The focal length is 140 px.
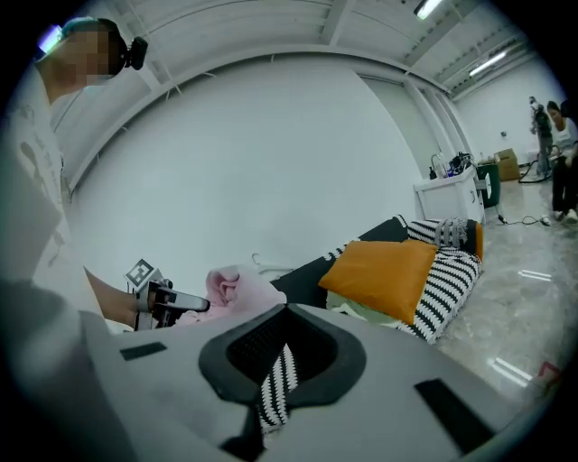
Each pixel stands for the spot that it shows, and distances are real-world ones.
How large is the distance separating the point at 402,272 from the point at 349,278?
24.7cm

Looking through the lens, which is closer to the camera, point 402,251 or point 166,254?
point 402,251

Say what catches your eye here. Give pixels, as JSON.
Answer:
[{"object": "striped cover", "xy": [276, 388]}]

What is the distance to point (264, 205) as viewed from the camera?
3.002ft

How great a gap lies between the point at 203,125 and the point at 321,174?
1042 mm

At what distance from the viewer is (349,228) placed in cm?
99.0

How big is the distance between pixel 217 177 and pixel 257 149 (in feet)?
1.178

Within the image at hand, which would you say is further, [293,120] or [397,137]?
[397,137]

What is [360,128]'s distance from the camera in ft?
3.282

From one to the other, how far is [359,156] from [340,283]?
3.427 ft

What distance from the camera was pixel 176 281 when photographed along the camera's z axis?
2.743ft

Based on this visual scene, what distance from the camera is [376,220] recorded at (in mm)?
1018

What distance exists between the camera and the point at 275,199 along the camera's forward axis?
3.028 feet

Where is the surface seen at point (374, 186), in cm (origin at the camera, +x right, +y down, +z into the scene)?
(73.1, -41.6, 101.8)

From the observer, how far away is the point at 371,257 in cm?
59.9

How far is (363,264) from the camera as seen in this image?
23.50 inches

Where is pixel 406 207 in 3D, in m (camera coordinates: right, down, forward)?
(1.138, -0.270, 1.061)

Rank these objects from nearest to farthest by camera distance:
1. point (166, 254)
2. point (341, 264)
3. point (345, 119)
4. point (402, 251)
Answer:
1. point (402, 251)
2. point (341, 264)
3. point (166, 254)
4. point (345, 119)
